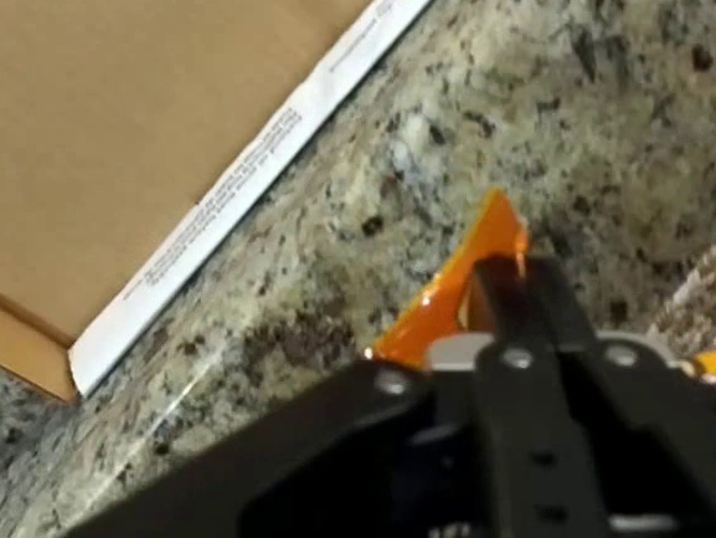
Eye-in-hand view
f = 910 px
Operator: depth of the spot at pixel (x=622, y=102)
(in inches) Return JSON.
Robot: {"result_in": 12.1}
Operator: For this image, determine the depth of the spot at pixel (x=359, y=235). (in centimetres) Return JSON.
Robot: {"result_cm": 29.1}
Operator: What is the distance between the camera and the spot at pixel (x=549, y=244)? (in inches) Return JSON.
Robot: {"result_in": 12.4}
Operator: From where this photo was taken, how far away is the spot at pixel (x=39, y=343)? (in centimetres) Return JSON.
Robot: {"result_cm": 37.3}
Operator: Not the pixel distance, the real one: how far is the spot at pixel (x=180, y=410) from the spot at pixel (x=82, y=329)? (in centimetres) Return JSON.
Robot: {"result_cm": 10.6}
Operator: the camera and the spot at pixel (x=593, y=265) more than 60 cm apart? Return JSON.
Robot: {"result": false}
